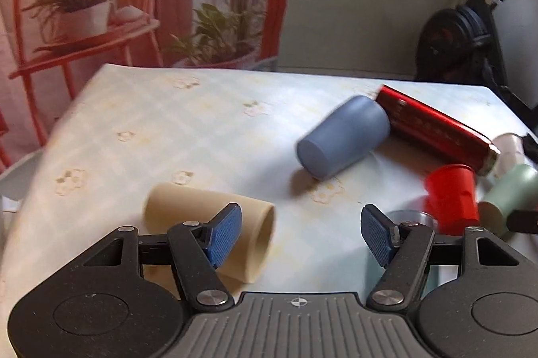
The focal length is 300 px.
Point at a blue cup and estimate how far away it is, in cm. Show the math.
Position in the image: (357, 126)
Edge pixels: (305, 169), (381, 107)
Size in pixels = √((381 − 305)² + (169 − 107)²) = 98 px
True size ≈ 11.7 cm
Distance from the camera = focal length × true size ÷ size in pixels = 300 × 11.7 ÷ 98 = 35.8 cm
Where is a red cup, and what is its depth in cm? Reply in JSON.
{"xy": [450, 187], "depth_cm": 29.8}
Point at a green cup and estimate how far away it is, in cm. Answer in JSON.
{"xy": [519, 189], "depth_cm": 29.2}
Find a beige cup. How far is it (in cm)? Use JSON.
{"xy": [171, 205], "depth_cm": 22.1}
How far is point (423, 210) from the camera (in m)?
0.334
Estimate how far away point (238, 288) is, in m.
0.230
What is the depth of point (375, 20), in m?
1.455
